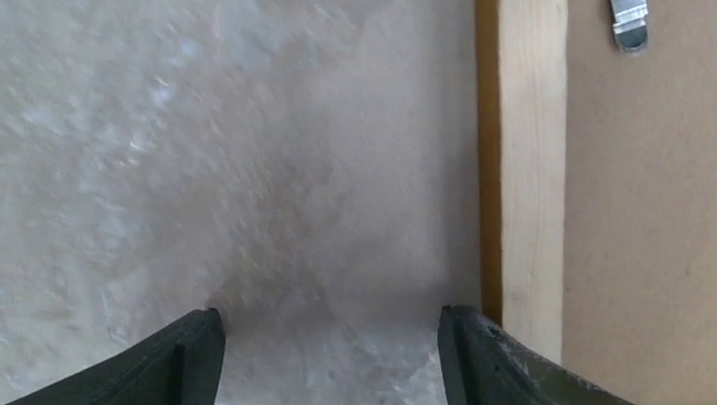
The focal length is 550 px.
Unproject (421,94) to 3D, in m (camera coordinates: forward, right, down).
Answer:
(0.136, 0.015, -0.026)

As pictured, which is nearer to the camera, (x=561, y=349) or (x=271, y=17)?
(x=271, y=17)

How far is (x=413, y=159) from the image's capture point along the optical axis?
14.0cm

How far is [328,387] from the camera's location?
0.155 m

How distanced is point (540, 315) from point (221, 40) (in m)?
0.103

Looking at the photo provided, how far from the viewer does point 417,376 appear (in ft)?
0.509

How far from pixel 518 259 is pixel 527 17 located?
0.056 meters

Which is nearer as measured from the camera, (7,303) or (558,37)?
(558,37)

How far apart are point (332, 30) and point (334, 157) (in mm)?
30

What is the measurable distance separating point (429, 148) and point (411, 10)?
3.3 centimetres

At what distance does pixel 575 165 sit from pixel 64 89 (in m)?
0.127

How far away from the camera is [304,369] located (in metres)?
0.154

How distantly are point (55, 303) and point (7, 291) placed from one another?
1.3 cm

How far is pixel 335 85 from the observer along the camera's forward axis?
0.442 ft

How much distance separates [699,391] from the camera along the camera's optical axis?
0.506ft

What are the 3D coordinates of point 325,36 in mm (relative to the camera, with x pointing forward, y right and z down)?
(132, -8, -39)

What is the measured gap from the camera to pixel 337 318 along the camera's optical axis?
150 mm

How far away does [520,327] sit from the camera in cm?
13.6

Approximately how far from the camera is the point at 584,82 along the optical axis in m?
0.135

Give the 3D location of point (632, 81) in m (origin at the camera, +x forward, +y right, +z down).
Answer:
(0.135, 0.067, -0.029)
